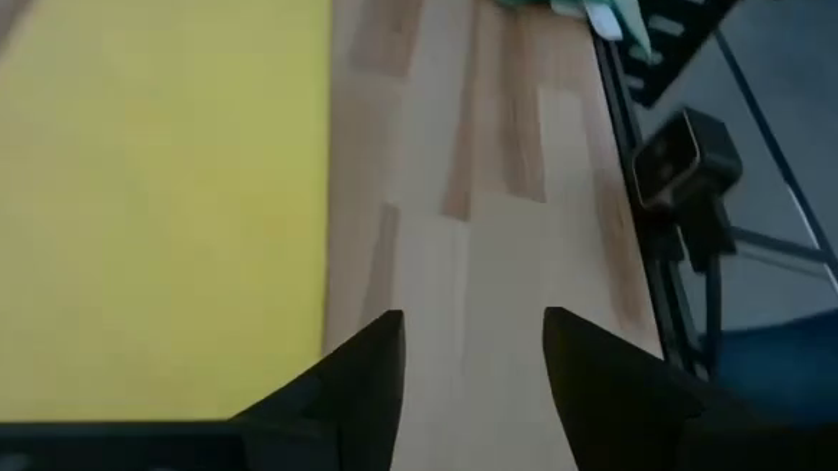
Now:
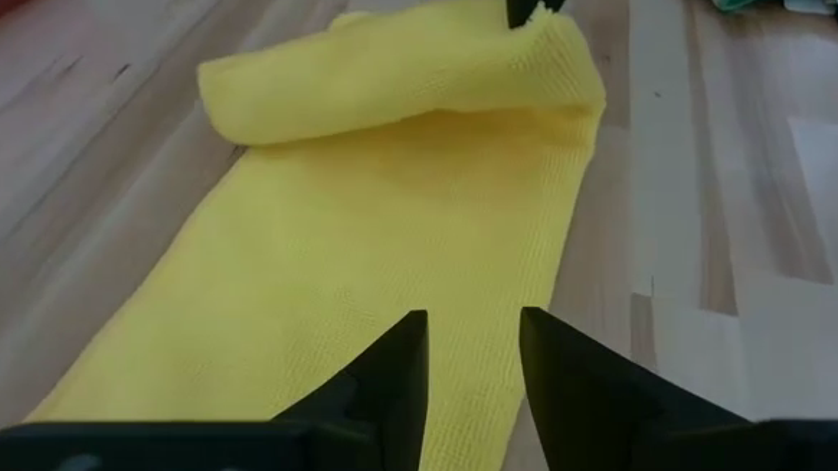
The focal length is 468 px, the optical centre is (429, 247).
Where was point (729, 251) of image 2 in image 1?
[471, 176]
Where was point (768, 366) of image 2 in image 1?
[485, 257]
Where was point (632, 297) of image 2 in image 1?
[383, 205]
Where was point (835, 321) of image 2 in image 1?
[543, 228]
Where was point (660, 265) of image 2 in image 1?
[412, 184]
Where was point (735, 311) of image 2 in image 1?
[468, 219]
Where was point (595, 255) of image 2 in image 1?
[357, 174]
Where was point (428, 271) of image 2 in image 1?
[197, 179]
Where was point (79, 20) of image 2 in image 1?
out of view
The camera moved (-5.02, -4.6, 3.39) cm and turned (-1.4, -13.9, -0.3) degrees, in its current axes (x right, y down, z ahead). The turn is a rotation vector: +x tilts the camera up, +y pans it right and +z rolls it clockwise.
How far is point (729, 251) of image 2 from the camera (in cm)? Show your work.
In image 1: (471, 176)
Lens distortion: small
Without the rotation = (471, 176) rotated by (1.4, 13.9, 0.3) degrees = (591, 161)
Disparity in x = 591 − 729 = -138 px
Pixels from centre = 591 − 429 = 162 px
Depth = (focal length × move right − pixels from centre × move ahead) / disparity = (468 × (-5.02) − 162 × 3.39) / (-138) = (-2349.36 − 549.18) / (-138) = -2898.54 / (-138) = 21.0 cm
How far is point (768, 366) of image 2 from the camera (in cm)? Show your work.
In image 1: (485, 257)
Lens distortion: small
Without the rotation = (485, 257) rotated by (1.4, 13.9, 0.3) degrees = (606, 246)
Disparity in x = 606 − 768 = -162 px
Pixels from centre = 606 − 429 = 177 px
Depth = (focal length × move right − pixels from centre × move ahead) / disparity = (468 × (-5.02) − 177 × 3.39) / (-162) = (-2349.36 − 600.03) / (-162) = -2949.39 / (-162) = 18.2 cm
